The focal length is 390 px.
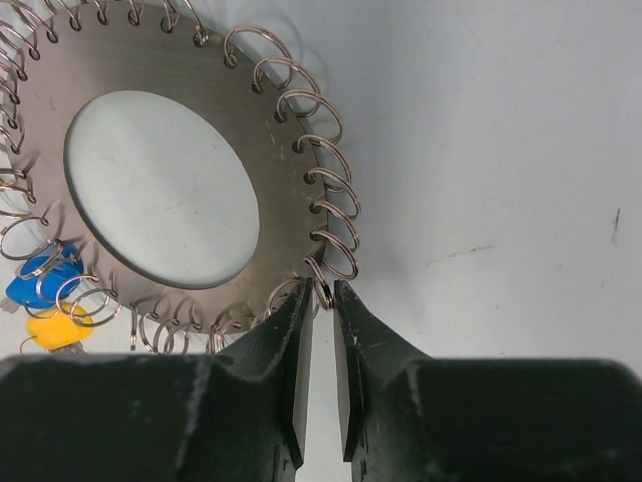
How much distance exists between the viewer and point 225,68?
0.13 meters

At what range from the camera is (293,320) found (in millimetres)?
102

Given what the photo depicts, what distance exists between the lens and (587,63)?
0.352 ft

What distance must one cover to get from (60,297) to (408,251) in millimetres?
171

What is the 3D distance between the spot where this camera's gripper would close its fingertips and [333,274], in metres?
0.01

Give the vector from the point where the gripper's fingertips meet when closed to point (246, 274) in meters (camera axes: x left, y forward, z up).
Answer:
(0.033, 0.020, 0.003)

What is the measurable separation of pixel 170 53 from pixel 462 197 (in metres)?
0.11

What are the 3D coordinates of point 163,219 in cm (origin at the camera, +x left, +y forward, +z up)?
(6.9, 16.7, 1.0)

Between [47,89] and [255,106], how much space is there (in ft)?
0.27

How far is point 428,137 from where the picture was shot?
4.98 inches

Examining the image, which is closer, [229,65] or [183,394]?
[183,394]

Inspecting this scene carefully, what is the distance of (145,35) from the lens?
127 millimetres

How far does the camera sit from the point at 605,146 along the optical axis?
0.12 m

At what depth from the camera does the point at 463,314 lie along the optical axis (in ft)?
0.51

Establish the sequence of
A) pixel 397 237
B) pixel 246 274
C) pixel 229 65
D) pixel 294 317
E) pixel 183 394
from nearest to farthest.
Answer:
pixel 183 394 → pixel 294 317 → pixel 229 65 → pixel 397 237 → pixel 246 274

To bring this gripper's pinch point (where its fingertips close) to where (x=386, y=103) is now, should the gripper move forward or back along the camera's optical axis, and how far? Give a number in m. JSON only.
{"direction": "back", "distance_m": 0.025}

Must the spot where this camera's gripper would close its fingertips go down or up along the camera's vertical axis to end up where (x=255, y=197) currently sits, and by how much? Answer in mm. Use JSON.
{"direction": "up", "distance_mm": 34}

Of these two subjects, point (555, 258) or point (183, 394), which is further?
point (555, 258)

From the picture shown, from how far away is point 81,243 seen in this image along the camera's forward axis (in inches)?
7.23

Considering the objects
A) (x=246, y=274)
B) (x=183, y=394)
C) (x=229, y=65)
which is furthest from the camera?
(x=246, y=274)

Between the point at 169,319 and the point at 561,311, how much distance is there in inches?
6.88

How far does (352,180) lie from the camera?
13.9cm

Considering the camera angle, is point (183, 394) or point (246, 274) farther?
point (246, 274)

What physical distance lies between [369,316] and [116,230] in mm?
130

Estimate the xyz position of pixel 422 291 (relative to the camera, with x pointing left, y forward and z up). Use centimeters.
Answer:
(-3.9, 15.6, -1.9)

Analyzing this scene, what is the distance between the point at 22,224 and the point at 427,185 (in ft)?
0.63

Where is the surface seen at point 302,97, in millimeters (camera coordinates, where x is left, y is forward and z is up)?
(8, 129, 48)
